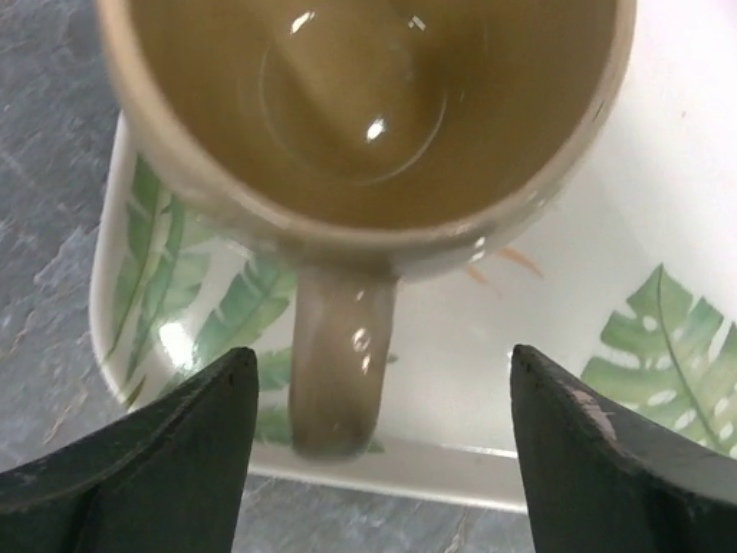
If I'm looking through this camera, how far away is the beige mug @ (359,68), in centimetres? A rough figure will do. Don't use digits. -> eighteen centimetres
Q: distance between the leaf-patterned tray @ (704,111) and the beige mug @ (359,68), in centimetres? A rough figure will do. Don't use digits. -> eleven centimetres
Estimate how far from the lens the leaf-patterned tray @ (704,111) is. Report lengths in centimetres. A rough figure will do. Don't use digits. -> nineteen centimetres
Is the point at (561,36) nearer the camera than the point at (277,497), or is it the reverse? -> the point at (561,36)
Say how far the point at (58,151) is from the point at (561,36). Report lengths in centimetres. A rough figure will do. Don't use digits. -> fourteen centimetres
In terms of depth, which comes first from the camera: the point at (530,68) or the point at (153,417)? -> the point at (153,417)
